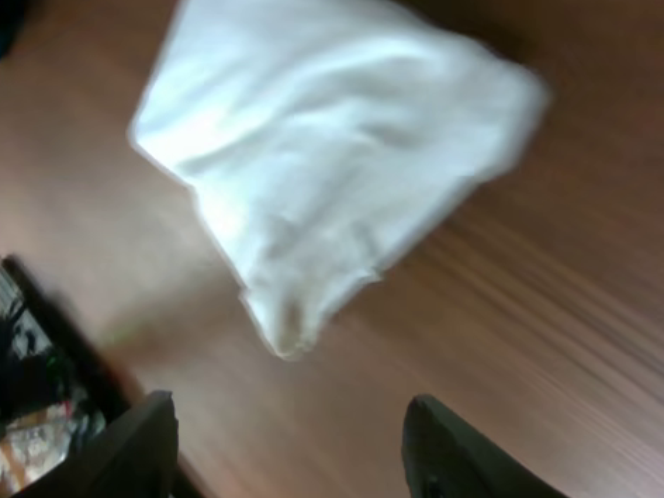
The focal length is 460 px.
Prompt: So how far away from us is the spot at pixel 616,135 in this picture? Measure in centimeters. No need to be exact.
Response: 21

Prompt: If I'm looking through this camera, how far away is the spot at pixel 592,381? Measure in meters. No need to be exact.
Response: 0.23

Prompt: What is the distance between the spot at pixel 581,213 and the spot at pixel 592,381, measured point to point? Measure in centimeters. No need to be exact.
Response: 8

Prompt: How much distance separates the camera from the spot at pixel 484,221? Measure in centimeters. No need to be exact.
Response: 24

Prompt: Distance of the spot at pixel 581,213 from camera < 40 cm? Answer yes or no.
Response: yes

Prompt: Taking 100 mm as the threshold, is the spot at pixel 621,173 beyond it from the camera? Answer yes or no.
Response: yes

